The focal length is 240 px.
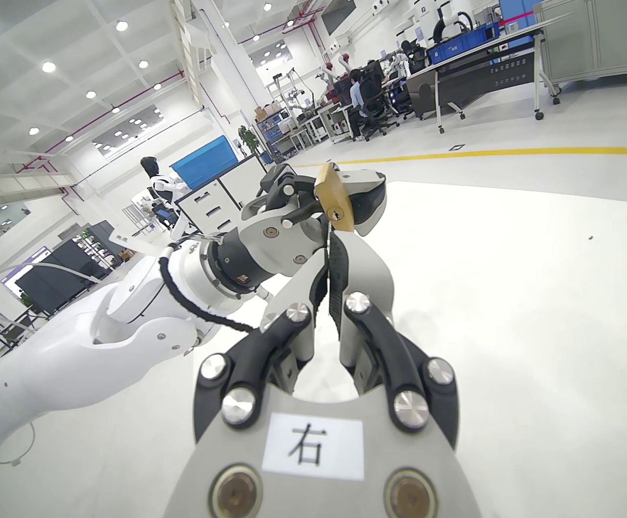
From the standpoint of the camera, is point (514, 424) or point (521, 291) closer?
point (514, 424)

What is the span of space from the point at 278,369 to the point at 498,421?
0.685 feet

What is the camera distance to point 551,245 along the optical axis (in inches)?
10.31

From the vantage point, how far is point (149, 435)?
137.3 centimetres

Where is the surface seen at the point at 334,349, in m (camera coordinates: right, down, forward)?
(0.030, 0.141, 0.310)

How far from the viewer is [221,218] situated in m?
1.932

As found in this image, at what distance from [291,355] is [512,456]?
0.656 ft

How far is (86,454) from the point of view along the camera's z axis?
1467 millimetres

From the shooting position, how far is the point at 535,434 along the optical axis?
0.151 meters

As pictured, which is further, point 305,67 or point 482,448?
point 305,67

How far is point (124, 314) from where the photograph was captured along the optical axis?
20.9 centimetres

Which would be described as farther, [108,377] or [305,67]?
[305,67]

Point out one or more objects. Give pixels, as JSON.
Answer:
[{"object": "brass lock", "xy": [335, 198]}]

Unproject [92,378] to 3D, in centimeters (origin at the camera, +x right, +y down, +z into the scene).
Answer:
(-19.7, 12.1, 19.0)

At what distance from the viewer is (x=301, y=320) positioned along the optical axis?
0.089m

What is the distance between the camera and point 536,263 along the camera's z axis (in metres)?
0.254

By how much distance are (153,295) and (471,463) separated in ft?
0.976

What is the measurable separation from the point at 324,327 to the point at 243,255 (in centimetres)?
19.5
